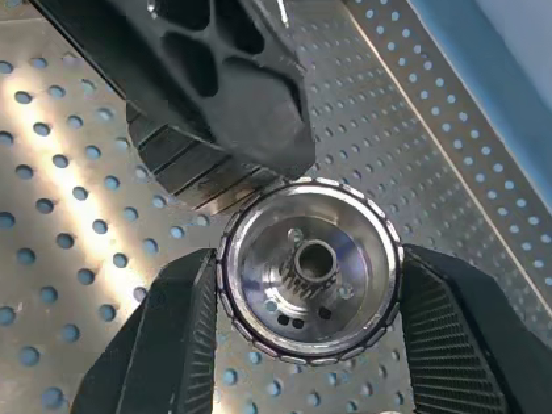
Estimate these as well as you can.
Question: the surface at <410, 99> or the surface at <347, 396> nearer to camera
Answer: the surface at <347, 396>

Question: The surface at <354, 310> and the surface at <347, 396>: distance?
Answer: 16.3 cm

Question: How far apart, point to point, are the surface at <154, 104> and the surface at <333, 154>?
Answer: 26.0 cm

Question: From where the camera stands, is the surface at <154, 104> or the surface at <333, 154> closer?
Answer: the surface at <154, 104>

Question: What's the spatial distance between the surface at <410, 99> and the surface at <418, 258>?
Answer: 35.1 cm

